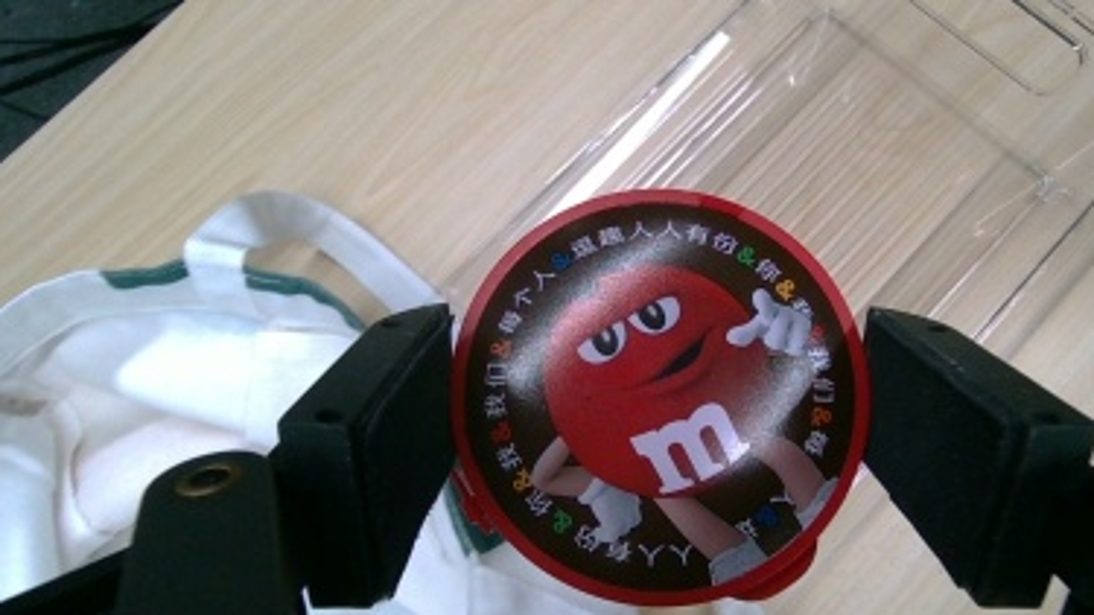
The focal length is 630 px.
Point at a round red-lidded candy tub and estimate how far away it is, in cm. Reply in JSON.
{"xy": [660, 394], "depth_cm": 9.7}
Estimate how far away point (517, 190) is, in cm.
32.6
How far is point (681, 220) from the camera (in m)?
0.099
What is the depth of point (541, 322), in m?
0.099
